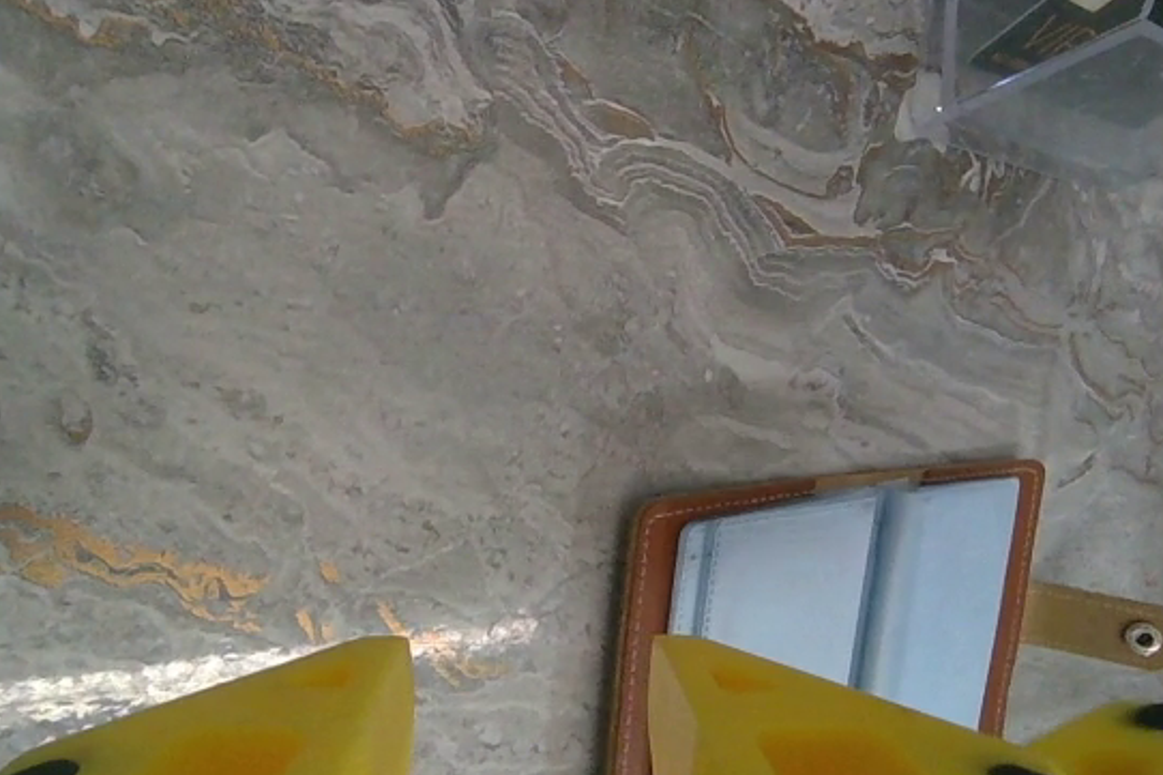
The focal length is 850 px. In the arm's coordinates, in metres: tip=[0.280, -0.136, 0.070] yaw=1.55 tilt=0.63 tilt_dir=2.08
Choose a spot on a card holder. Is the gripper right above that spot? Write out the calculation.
Card holder: pixel (848, 591)
Spot straight below the gripper: (345, 531)
Error right in the image ~ 0.126 m
Error up in the image ~ -0.038 m
Image right, in the arm's axes = (cos(yaw), sin(yaw)) = (cos(1.55), sin(1.55)) = (0.021, 1.000)
Image up, in the arm's axes = (-sin(yaw), cos(yaw)) = (-1.000, 0.021)
Move = error right * image right + error up * image up = 0.126 * (0.021, 1.000) + (-0.038) * (-1.000, 0.021) = (0.041, 0.125) m
Target = tip + move = (0.280, -0.136) + (0.041, 0.125) = (0.321, -0.011) m
Distance to move = sqrt(0.041**2 + 0.125**2) = 0.132 m
Lined up (within 0.02 m)? 0.132 >= 0.02, so no
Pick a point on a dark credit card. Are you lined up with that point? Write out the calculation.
Dark credit card: pixel (1073, 13)
Spot straight below the gripper: (345, 531)
Error right in the image ~ 0.163 m
Error up in the image ~ 0.098 m
Image right, in the arm's axes = (cos(yaw), sin(yaw)) = (cos(1.55), sin(1.55)) = (0.021, 1.000)
Image up, in the arm's axes = (-sin(yaw), cos(yaw)) = (-1.000, 0.021)
Move = error right * image right + error up * image up = 0.163 * (0.021, 1.000) + 0.098 * (-1.000, 0.021) = (-0.095, 0.165) m
Target = tip + move = (0.280, -0.136) + (-0.095, 0.165) = (0.185, 0.029) m
Distance to move = sqrt((-0.095)**2 + 0.165**2) = 0.190 m
Lined up (within 0.02 m)? 0.190 >= 0.02, so no
